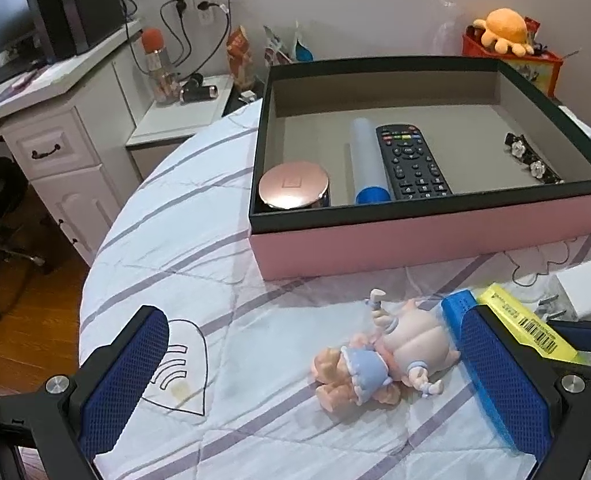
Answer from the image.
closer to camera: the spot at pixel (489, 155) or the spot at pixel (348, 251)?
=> The spot at pixel (348, 251).
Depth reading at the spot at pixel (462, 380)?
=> 177 mm.
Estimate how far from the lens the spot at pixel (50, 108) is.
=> 682 mm.
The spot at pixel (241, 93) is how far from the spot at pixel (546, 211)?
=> 1083 mm.
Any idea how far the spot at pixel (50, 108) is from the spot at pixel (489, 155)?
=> 918 mm.
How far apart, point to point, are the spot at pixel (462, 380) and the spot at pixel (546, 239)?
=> 133 mm.
